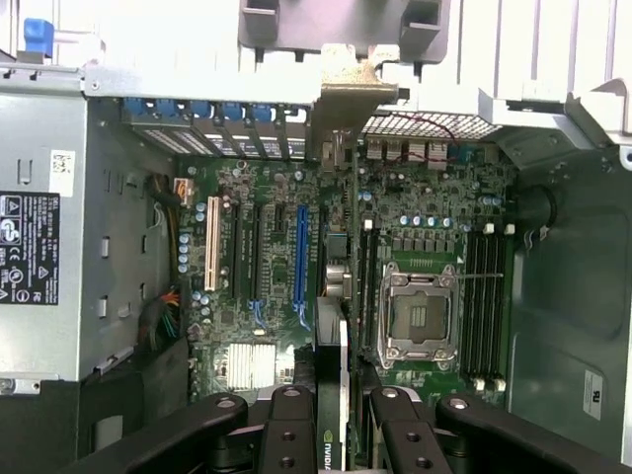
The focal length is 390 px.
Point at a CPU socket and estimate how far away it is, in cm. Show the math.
Position in the image: (418, 315)
Edge pixels: (417, 274), (417, 359)
Span in pixels = 359 - 274 = 85 px
Real span ~ 8.2 cm
Depth = focal length * real span / span in pixels = 390 * 8.2 / 85 = 37.6 cm
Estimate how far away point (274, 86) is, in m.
0.217
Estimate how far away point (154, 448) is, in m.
0.079
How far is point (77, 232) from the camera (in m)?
0.220
